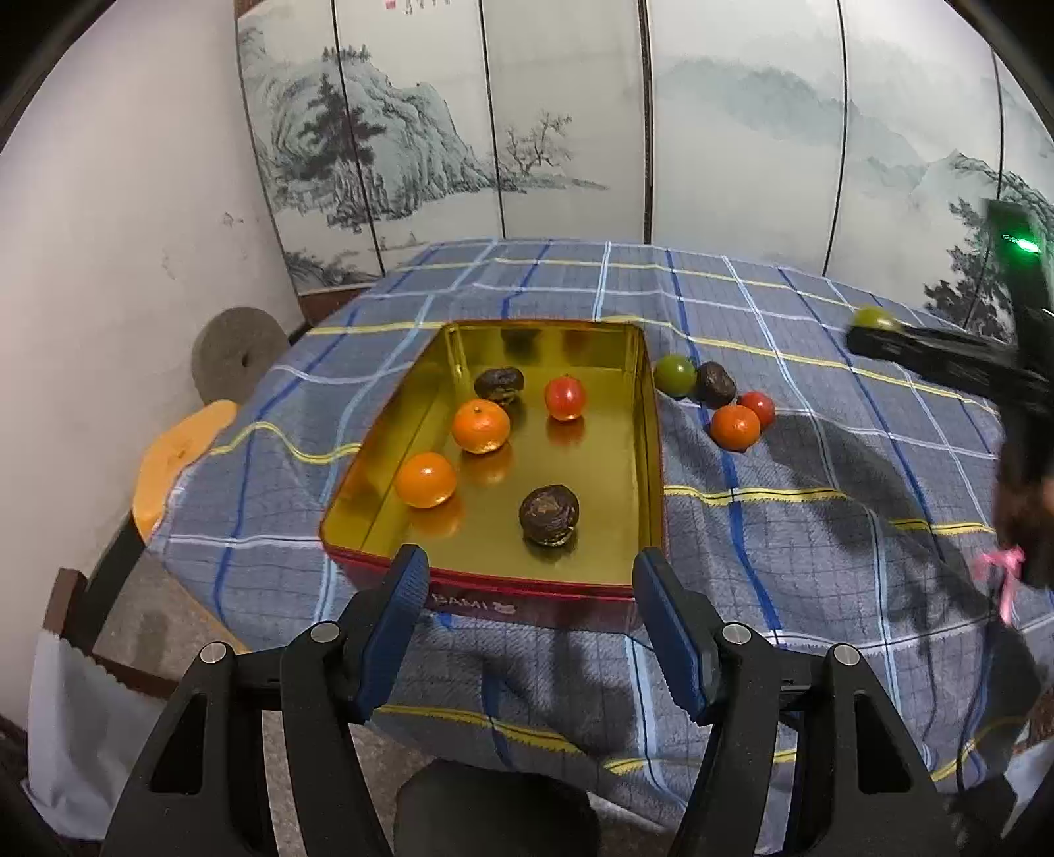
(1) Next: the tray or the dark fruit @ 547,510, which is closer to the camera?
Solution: the dark fruit
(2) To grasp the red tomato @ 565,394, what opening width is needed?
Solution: 3.1 cm
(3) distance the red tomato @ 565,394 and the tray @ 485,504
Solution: 10.1 cm
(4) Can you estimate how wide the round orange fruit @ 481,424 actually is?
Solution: 4.0 cm
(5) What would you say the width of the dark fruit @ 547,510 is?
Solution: 3.3 cm
